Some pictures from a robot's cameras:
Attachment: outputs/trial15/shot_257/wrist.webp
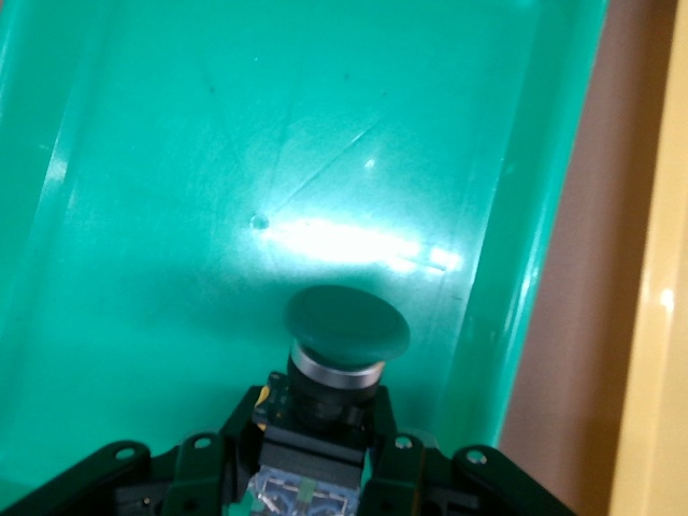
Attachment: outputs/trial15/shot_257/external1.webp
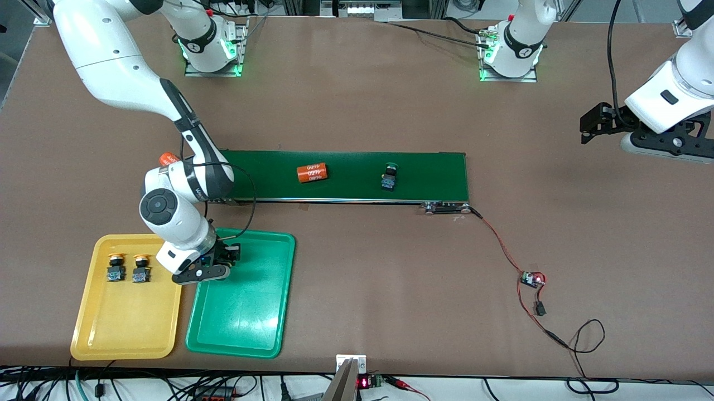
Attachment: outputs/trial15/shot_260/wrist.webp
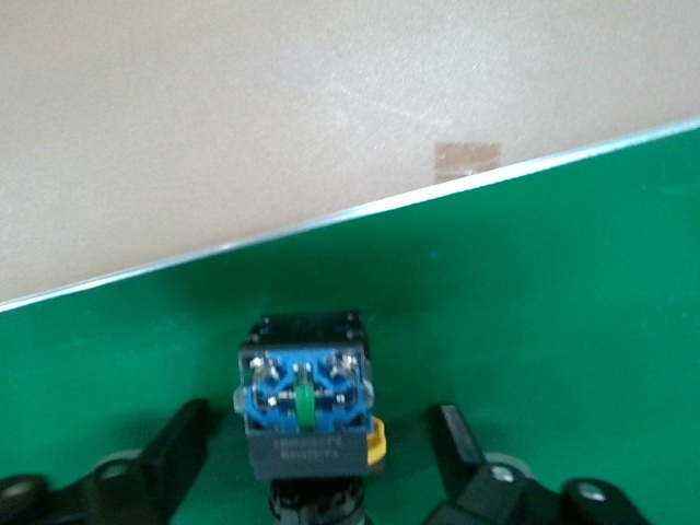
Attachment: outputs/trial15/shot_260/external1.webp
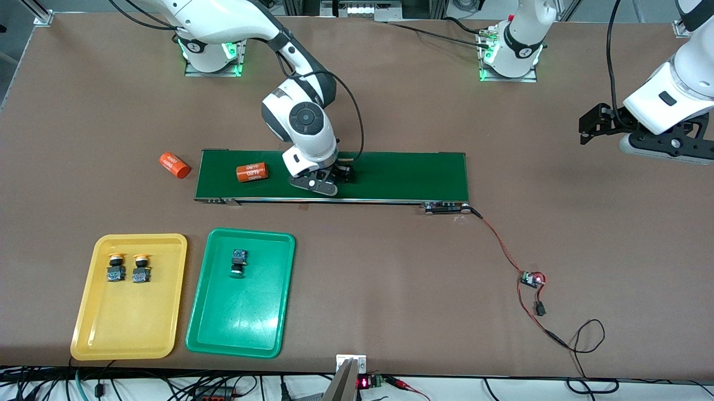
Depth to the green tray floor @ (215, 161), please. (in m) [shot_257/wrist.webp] About 0.200 m.
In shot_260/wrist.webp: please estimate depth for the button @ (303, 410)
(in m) Estimated at 0.113 m.
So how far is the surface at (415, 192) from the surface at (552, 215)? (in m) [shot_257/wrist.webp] It comes to 0.061 m.
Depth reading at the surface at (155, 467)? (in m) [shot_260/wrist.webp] The depth is 0.114 m.
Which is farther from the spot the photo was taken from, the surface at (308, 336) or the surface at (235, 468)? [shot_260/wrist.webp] The surface at (235, 468) is more distant.
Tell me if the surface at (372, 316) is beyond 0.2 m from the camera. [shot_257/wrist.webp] No
